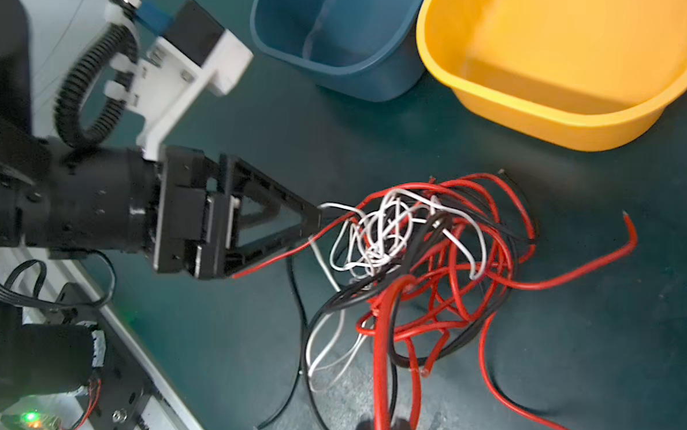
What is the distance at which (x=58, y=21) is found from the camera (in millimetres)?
582

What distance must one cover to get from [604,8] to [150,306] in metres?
0.475

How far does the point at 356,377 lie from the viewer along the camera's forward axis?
289 millimetres

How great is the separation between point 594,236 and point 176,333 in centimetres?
37.2

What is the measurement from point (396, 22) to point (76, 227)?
283mm

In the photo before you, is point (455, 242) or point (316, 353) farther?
point (316, 353)

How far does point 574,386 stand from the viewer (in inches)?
8.52

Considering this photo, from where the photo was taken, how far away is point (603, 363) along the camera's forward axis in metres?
0.212

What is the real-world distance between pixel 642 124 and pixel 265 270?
29.7 cm

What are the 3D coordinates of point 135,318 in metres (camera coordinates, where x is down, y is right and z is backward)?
(0.102, -0.216, -0.435)

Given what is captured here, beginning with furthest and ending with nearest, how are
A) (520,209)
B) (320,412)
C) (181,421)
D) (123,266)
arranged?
1. (123,266)
2. (181,421)
3. (320,412)
4. (520,209)

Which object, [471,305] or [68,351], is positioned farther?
[68,351]

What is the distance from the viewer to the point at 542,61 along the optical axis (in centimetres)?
27.2

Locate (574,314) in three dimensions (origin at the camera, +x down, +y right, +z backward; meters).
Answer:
(0.057, 0.143, -0.225)

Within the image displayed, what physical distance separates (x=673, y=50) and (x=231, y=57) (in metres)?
0.278

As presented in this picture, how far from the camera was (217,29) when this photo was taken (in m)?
0.245

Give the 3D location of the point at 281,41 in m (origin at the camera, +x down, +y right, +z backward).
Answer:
(-0.151, -0.055, -0.372)

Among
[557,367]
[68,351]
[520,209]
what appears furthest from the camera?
[68,351]

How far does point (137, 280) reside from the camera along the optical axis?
0.449m

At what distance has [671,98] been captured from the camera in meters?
0.172

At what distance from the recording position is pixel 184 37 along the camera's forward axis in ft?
0.775

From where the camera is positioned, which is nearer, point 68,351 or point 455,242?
point 455,242

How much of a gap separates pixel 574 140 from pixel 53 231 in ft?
0.961
